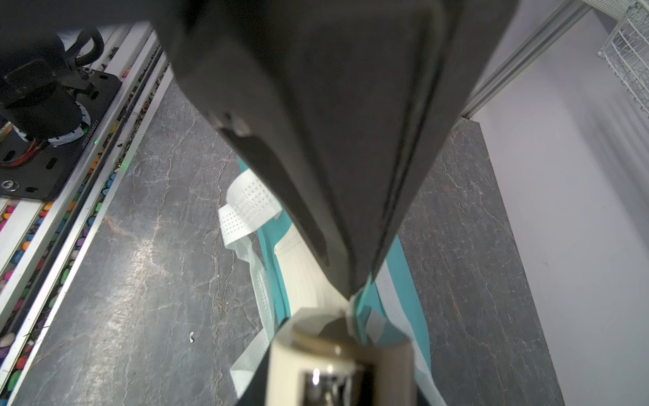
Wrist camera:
Looking at this photo, is the spot at column 96, row 218 or the spot at column 83, row 326 farther from where the picture was taken?
[A] the spot at column 96, row 218
[B] the spot at column 83, row 326
Answer: A
In the actual world, the spot at column 83, row 326 is how far from the spot at column 592, row 243?
[A] 0.45 m
[B] 1.09 m
[C] 0.29 m
[D] 0.70 m
Answer: D
Is the spot at column 157, row 206 at less than 0.7 m from the camera?
[A] No
[B] Yes
Answer: B
Is the spot at column 415, row 257 less than 0.2 m away from where the picture was taken?
[A] Yes
[B] No
Answer: B
What's the straight distance from the spot at column 124, row 71 over to the spot at column 96, row 218?
[A] 0.11 m
[B] 0.23 m
[C] 0.49 m
[D] 0.05 m
Answer: B
Checking: how far is the spot at column 124, row 71 from my camera right now?
[A] 0.58 m
[B] 0.37 m
[C] 0.93 m
[D] 0.23 m
Answer: B
